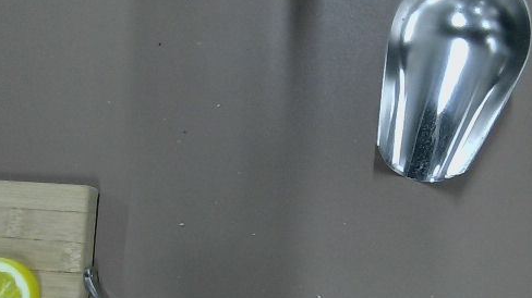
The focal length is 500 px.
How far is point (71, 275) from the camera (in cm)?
36.8
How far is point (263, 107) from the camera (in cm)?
38.8
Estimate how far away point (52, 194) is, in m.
0.372
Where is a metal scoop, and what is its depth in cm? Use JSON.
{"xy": [459, 42], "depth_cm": 35.7}
